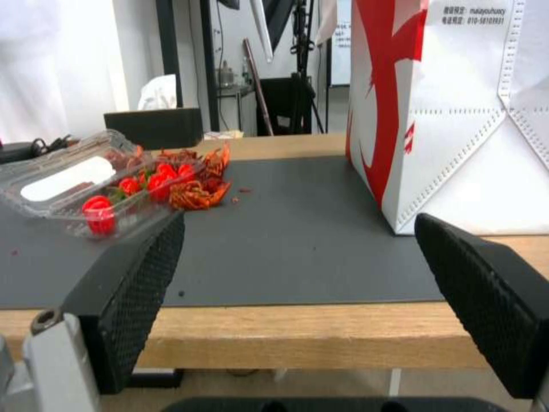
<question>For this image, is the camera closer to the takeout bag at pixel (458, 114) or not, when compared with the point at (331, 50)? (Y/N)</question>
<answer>Y.</answer>
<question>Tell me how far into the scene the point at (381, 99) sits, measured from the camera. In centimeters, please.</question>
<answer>31.6 centimeters.</answer>
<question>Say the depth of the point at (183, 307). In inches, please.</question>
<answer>8.8 inches.</answer>
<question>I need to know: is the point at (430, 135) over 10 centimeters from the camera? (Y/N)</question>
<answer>Y.</answer>
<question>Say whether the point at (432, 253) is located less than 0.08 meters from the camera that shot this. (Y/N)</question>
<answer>N.</answer>
